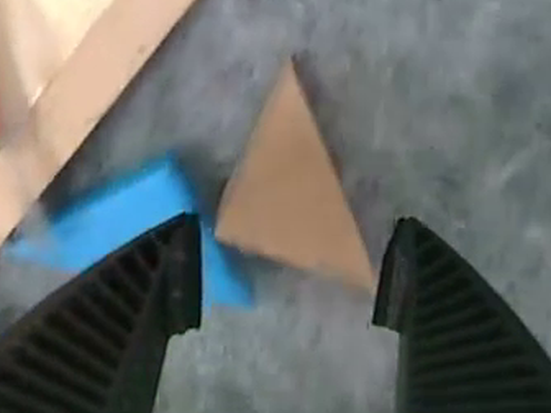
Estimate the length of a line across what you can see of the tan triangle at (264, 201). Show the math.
Real span ≈ 2.3 cm
Edges: (217, 219), (335, 174)
Span in the image = √((335 - 217)² + (219 - 174)²) = 126 px
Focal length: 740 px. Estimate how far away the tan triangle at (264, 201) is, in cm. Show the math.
Distance = focal length · real span / span in the image = 740 · 2.3 / 126 = 13.5 cm
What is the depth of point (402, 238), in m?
0.118
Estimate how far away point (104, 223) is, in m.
0.134
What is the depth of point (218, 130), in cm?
13.8
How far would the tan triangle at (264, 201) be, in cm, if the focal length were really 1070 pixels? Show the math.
Distance = focal length · real span / span in the image = 1070 · 2.3 / 126 = 19.5 cm
